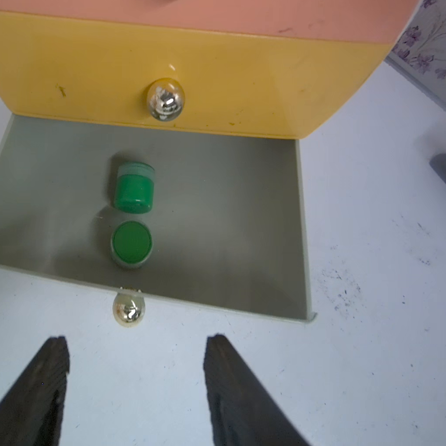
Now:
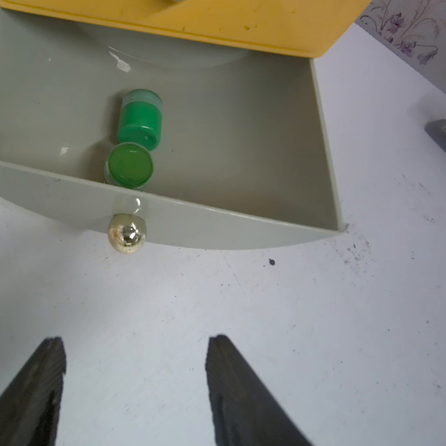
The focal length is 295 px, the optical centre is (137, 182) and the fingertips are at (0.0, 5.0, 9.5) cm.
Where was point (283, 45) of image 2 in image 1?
[268, 132]
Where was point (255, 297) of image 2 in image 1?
[248, 344]
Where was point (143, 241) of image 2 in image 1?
[142, 318]
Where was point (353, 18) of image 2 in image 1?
[331, 114]
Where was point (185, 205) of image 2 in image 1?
[177, 301]
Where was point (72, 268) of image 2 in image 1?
[87, 320]
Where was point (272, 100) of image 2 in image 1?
[263, 169]
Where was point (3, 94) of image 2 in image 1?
[22, 187]
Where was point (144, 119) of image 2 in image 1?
[138, 192]
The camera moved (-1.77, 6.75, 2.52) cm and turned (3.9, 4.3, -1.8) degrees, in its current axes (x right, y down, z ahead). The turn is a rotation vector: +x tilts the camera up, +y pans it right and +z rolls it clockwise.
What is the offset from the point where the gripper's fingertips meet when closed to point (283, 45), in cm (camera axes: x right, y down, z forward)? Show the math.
In image 1: (268, 132)
Lens distortion: small
Corrected for the turn = (268, 132) rotated by (-3.9, -4.3, 1.8) degrees = (242, 157)
Parallax in y = 157 - 45 = 112 px
Pixels from centre = 157 - 182 = -25 px
Depth = (focal length * move down - pixels from centre * move ahead) / parallax = (295 * 6.75 - (-25) * 2.52) / 112 = (1991.25 - (-63)) / 112 = 2054.25 / 112 = 18.3 cm
Right of the camera ~ 9.1 cm
Down from the camera ~ -8.0 cm
Offset = (right, down, depth) - fingertips = (9.1, -8.0, 18.3) - (0.0, 5.0, 9.5) = (9.1, -13.0, 8.8) cm
Between the fingers? no
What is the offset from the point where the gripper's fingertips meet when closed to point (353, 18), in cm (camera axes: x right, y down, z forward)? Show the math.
In image 1: (331, 114)
Lens distortion: small
Corrected for the turn = (331, 114) rotated by (-3.9, -4.3, 1.8) degrees = (300, 143)
Parallax in y = 143 - 18 = 125 px
Pixels from centre = 143 - 182 = -39 px
Depth = (focal length * move down - pixels from centre * move ahead) / parallax = (295 * 6.75 - (-39) * 2.52) / 125 = (1991.25 - (-98.28)) / 125 = 2089.53 / 125 = 16.7 cm
Right of the camera ~ 12.3 cm
Down from the camera ~ -8.7 cm
Offset = (right, down, depth) - fingertips = (12.3, -8.7, 16.7) - (0.0, 5.0, 9.5) = (12.3, -13.7, 7.2) cm
Between the fingers? no
